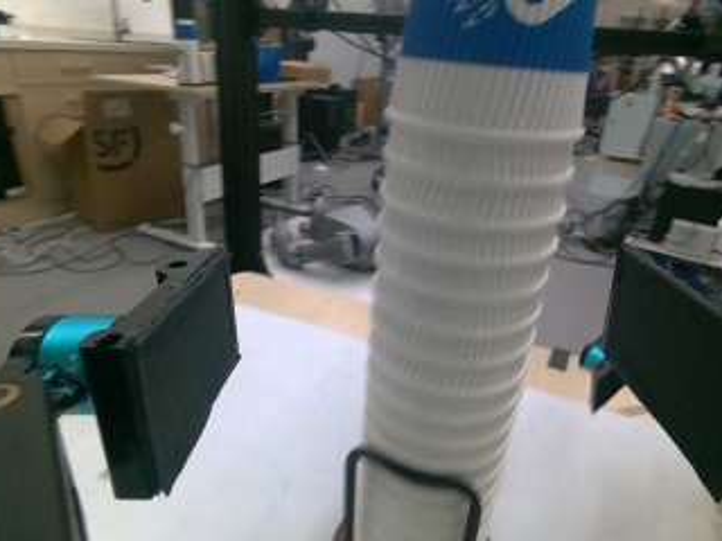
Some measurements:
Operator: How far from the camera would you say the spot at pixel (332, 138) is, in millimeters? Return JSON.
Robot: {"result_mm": 4193}
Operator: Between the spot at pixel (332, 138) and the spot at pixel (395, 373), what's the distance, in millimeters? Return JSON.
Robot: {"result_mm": 4153}
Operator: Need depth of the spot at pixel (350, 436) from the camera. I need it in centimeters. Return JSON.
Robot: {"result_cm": 42.3}
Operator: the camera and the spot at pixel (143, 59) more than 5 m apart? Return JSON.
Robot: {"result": false}
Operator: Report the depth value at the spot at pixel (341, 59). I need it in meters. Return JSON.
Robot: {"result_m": 4.681}
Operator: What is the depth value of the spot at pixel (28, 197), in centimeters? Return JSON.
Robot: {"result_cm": 237.8}
